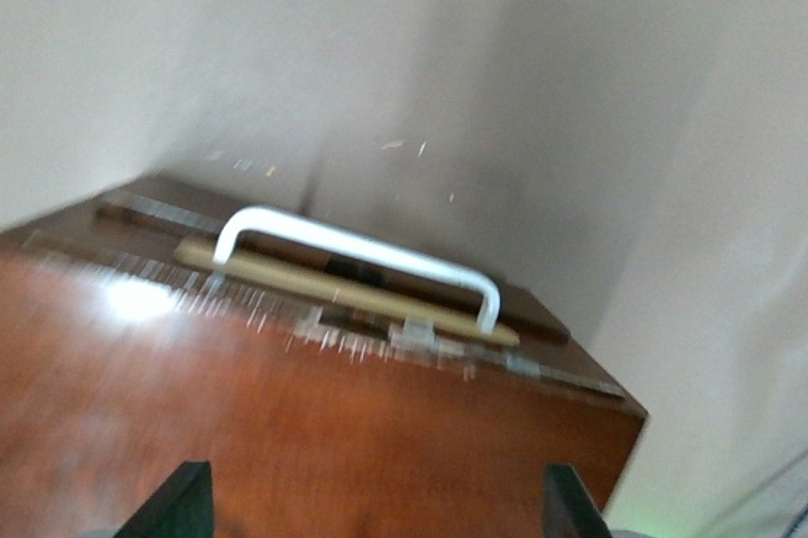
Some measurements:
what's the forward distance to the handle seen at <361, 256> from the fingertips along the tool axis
I'd say 0.161 metres.
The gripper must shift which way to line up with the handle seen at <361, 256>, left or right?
Left, I think.
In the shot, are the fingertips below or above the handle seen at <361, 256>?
The fingertips appear below the handle seen at <361, 256> in the shot.
